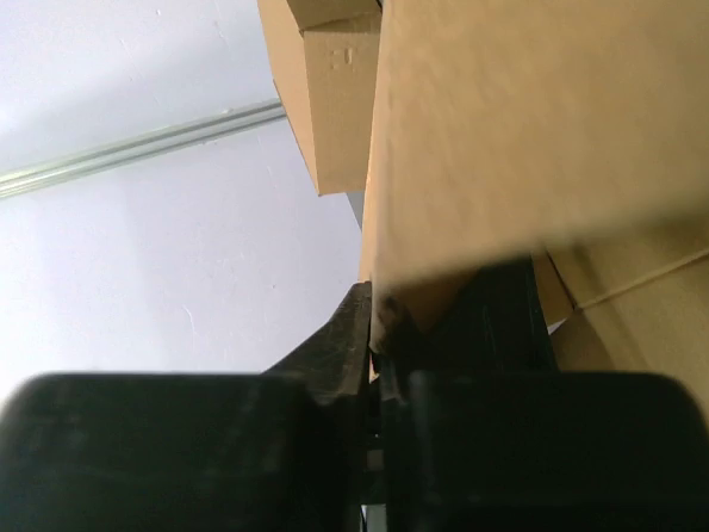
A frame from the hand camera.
Prompt: How far must the fingertips go to be at the cardboard at (318, 6), in inches?
Response: 9.9 inches

